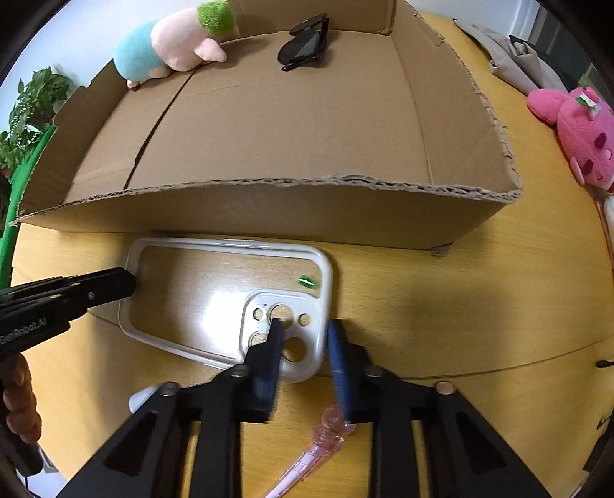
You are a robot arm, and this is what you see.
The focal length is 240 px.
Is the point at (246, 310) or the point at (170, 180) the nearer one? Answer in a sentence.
Between the point at (170, 180) and the point at (246, 310), the nearer to the camera turns out to be the point at (246, 310).
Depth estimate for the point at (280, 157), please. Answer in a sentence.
The photo places the point at (280, 157) at a depth of 0.151 meters.
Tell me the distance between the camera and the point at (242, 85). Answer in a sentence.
From the viewpoint of this photo, the point at (242, 85) is 0.179 meters away.
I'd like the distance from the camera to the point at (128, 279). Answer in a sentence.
From the viewpoint of this photo, the point at (128, 279) is 0.129 meters away.
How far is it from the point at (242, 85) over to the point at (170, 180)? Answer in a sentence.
Between the point at (242, 85) and the point at (170, 180), the distance is 0.120 meters.
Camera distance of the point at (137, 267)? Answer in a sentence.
The range from the camera to the point at (137, 267) is 0.139 meters.
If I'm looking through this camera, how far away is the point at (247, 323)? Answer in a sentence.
From the lens, the point at (247, 323) is about 0.124 meters away.
